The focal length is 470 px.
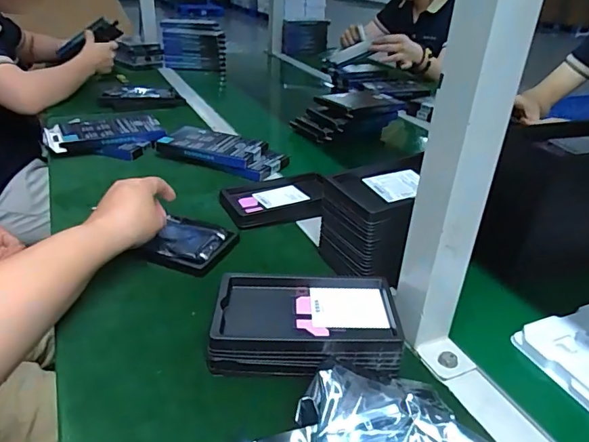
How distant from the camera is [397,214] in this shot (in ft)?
1.490

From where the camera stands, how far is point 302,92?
1.788m

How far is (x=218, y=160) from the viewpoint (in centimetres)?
76.0

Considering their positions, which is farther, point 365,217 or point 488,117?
point 365,217

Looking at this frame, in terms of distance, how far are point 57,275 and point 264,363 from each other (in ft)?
0.610

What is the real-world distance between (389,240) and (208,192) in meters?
0.335

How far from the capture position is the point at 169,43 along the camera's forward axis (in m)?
1.449

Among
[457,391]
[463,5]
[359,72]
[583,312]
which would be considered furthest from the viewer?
[359,72]

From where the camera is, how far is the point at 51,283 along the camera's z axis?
0.380 meters

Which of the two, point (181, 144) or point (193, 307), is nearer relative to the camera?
point (193, 307)

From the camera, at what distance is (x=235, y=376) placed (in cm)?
39.4

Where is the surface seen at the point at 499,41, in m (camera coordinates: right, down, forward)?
(0.137, -0.119, 0.311)

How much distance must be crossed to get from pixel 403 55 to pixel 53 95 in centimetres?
91.1

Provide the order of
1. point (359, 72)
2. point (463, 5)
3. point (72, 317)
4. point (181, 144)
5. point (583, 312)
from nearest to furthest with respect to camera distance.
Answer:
point (463, 5), point (72, 317), point (583, 312), point (181, 144), point (359, 72)

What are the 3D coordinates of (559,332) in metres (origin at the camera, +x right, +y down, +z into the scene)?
(0.261, 0.110, 0.460)

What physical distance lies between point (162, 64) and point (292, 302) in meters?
1.242

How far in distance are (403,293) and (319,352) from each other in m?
0.117

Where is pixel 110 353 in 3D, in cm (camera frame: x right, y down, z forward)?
(-16.0, 11.5, 40.6)

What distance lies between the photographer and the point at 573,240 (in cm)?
55.4

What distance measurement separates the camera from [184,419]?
0.359 metres

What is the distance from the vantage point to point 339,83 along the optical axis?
1.344 meters

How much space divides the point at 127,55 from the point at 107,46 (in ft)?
0.822

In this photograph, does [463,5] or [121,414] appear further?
[121,414]
